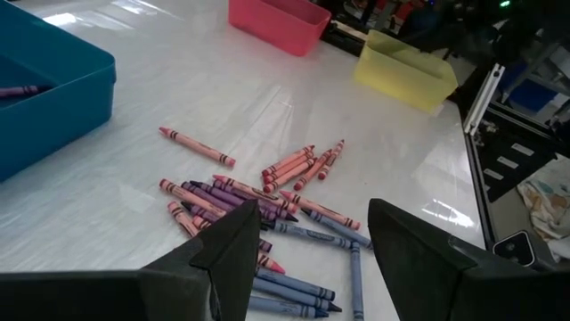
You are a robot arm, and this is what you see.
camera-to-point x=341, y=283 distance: 263 millimetres
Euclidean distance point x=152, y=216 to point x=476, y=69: 674 millimetres
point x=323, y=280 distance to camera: 260 millimetres
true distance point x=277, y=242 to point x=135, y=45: 366 millimetres
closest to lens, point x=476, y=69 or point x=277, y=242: point x=277, y=242
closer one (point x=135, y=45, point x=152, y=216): point x=152, y=216
